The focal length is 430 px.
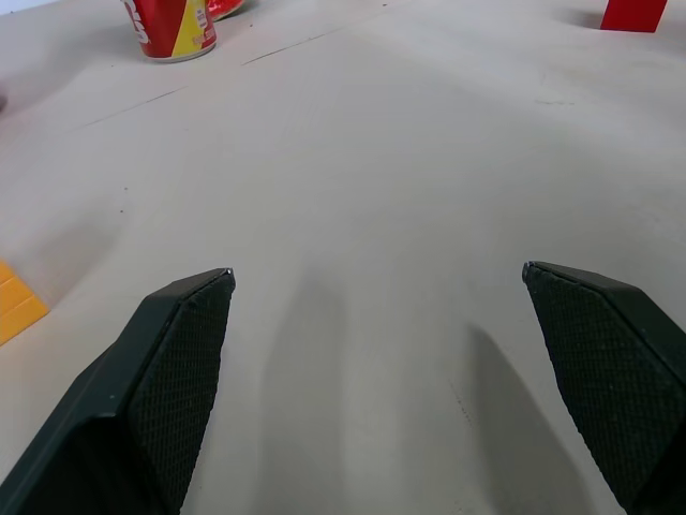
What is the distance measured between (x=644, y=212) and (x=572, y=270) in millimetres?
88

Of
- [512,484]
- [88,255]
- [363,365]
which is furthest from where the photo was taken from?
[88,255]

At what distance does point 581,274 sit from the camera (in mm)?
86

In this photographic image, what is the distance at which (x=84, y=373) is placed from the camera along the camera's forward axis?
0.06 meters

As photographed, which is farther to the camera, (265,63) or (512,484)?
(265,63)

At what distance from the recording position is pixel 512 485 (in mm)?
93

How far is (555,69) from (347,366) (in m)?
0.22

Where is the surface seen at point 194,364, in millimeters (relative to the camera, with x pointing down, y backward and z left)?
(19, -75, 27)

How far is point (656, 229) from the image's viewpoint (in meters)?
0.14

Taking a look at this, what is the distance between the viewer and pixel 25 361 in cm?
13.1

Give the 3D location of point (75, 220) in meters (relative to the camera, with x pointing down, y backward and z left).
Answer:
(-0.016, -0.173, 0.111)

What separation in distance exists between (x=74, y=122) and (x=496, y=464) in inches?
10.58

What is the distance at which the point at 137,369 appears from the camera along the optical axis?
60mm

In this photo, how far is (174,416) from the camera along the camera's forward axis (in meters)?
0.07

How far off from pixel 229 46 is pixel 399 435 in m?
0.30

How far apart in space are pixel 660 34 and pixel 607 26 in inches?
1.21

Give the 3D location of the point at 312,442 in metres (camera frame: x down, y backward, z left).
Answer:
(0.045, -0.104, 0.008)

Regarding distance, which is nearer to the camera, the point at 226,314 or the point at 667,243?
the point at 226,314

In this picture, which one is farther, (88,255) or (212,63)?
(212,63)

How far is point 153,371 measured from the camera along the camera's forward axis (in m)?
0.06

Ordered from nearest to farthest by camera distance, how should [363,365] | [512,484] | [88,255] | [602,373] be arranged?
[602,373], [512,484], [363,365], [88,255]

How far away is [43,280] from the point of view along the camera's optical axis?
0.499ft

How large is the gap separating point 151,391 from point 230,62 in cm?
27.6
